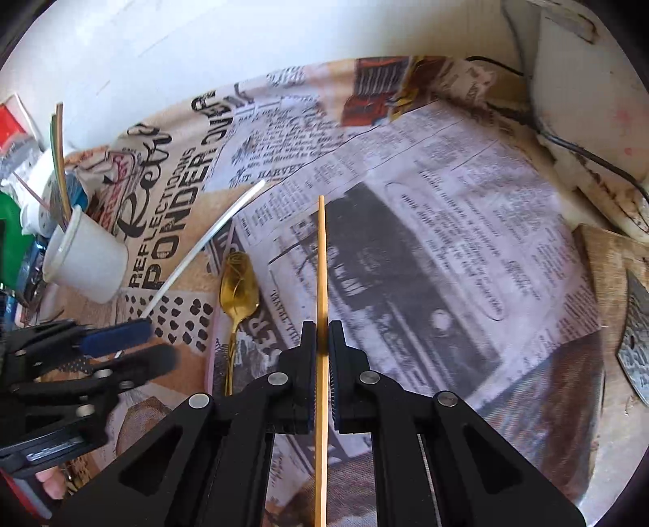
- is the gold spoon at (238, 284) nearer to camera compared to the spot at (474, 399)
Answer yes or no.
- No.
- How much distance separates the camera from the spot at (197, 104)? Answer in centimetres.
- Roughly 25.4 cm.
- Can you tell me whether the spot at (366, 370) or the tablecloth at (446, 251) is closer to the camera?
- The spot at (366, 370).
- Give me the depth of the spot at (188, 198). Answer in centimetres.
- Roughly 24.4 cm.
